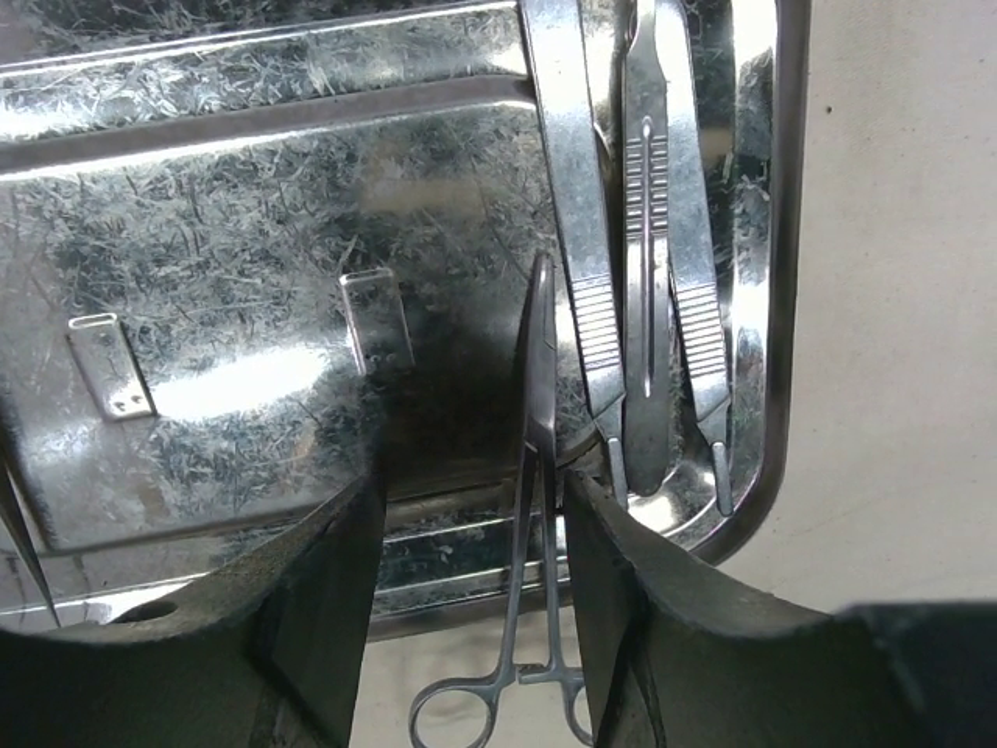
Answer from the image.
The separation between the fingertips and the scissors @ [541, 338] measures 4 centimeters.
